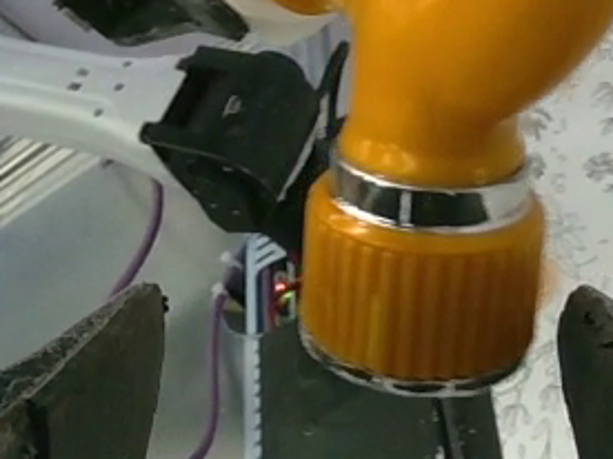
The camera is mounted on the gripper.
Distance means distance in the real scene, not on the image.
### Please determine how far apart pixel 347,435 and pixel 560,220 are.
6.4 inches

### Depth reading at pixel 347,435?
18.4 inches

### Depth reading at pixel 560,220?
17.9 inches

### What is the direct line distance between pixel 145,424 and pixel 458,187?
2.4 inches

### depth from camera for pixel 263,331
22.2 inches

